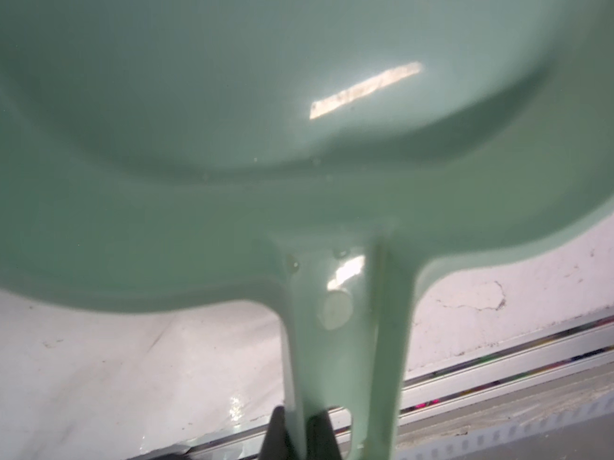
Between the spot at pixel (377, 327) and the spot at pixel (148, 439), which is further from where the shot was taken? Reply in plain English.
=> My answer is the spot at pixel (148, 439).
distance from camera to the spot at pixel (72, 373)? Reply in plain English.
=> 11.9cm from the camera.
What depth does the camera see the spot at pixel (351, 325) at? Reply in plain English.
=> Around 7.3cm.
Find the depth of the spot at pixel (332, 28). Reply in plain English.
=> The depth is 6.4cm.
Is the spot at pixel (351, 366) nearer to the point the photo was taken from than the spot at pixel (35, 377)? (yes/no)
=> yes
